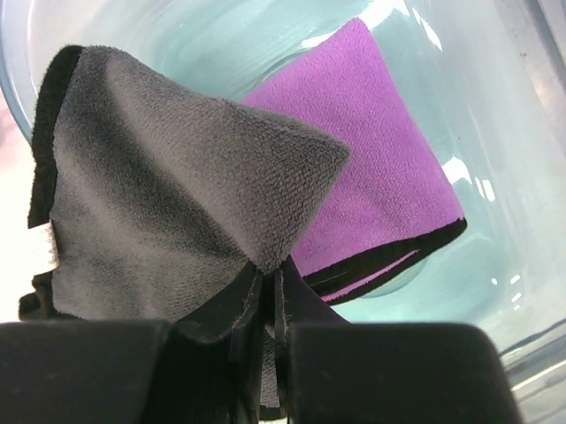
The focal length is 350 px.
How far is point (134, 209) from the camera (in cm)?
14.6
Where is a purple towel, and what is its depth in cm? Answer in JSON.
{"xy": [392, 209], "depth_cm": 20.6}
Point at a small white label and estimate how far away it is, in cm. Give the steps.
Position in the image: (42, 245)
Endpoints: (39, 226), (46, 271)
Size in pixels = √((46 − 39)² + (271 − 226)²) = 46 px
True size ≈ 2.2 cm
Distance from the camera = focal length × true size ÷ size in pixels = 350 × 2.2 ÷ 46 = 16.7 cm
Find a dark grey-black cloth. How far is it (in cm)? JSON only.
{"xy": [168, 185], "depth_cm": 14.2}
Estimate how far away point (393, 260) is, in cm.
22.3
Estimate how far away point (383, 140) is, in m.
0.20
